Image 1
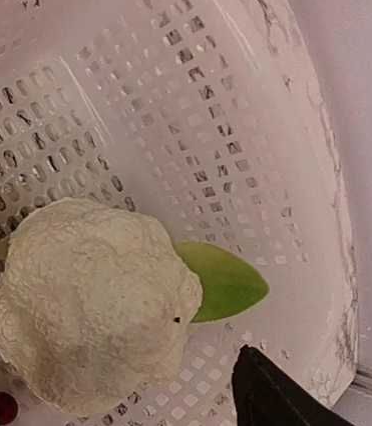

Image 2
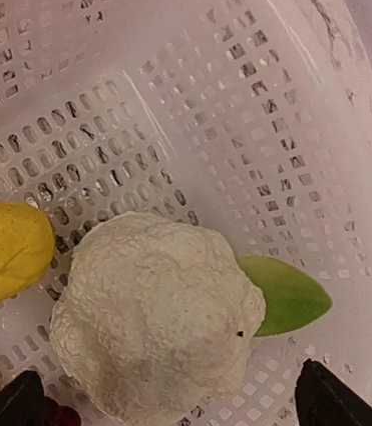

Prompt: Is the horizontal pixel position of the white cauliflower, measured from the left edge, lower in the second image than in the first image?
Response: no

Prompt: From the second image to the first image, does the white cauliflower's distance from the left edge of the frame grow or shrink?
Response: shrink

